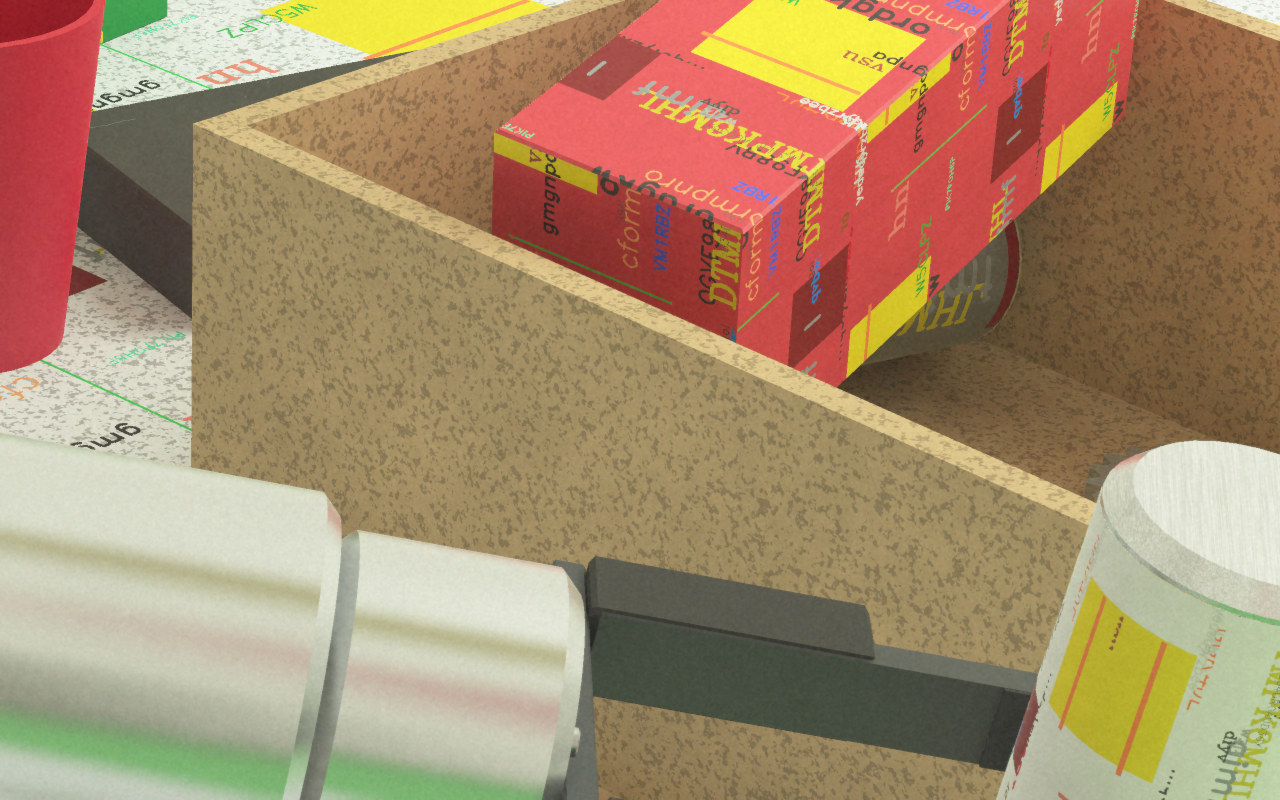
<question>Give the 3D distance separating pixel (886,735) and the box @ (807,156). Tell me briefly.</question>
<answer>Around 26.0 centimeters.</answer>
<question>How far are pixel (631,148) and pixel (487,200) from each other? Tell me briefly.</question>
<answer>Approximately 12.8 centimeters.</answer>
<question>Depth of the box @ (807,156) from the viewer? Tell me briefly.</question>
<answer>That's 101.9 centimeters.</answer>
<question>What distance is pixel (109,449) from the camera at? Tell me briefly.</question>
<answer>Depth: 117.6 centimeters.</answer>
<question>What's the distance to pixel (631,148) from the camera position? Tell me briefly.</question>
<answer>101.8 centimeters or so.</answer>
